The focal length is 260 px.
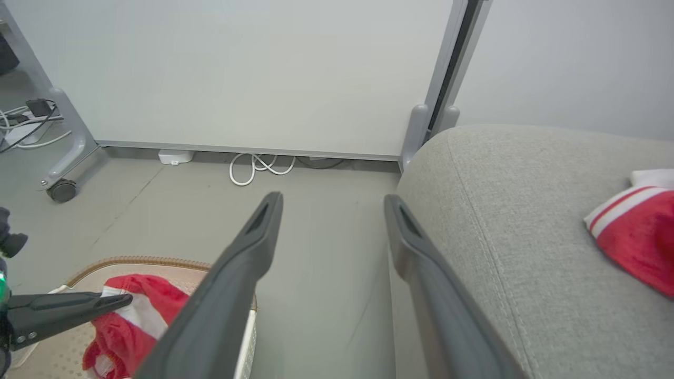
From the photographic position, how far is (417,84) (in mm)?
612

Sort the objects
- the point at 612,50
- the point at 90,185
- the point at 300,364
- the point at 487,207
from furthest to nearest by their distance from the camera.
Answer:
the point at 90,185
the point at 612,50
the point at 300,364
the point at 487,207

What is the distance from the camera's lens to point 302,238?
0.626 metres

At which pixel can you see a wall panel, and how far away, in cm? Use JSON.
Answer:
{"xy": [264, 79], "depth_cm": 61.6}

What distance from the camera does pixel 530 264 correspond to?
0.198 m

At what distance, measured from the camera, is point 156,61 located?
1.940 ft

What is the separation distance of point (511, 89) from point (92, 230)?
1082mm

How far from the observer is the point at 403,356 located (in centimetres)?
30.9

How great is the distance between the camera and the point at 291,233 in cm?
63.6

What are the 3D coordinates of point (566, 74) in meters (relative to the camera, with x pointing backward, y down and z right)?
(-0.571, -0.260, 0.539)

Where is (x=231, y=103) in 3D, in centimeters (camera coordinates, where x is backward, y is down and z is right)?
(-66.1, -21.3, -26.7)

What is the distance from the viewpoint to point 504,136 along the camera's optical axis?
1.099ft

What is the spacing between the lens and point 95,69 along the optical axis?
1.986 ft

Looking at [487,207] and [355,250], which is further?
[355,250]

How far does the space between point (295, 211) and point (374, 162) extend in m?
0.325

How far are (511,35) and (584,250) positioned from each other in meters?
0.530

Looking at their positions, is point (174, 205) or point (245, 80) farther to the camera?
point (174, 205)

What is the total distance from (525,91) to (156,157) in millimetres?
1077

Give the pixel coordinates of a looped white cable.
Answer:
(258, 165)
